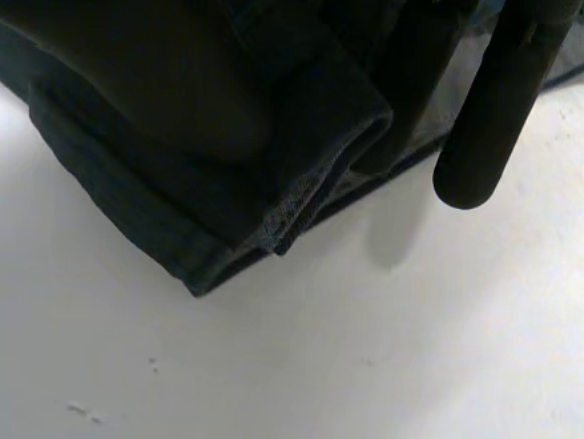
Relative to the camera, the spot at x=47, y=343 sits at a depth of 120 millimetres.
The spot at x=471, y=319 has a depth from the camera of 152 millimetres.
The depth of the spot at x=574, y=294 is 168 millimetres.
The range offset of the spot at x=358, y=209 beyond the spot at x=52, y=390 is 33 millimetres.
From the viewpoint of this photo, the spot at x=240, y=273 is 135 millimetres away.
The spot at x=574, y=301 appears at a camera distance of 167 millimetres.
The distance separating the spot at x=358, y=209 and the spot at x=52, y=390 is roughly 89 millimetres.
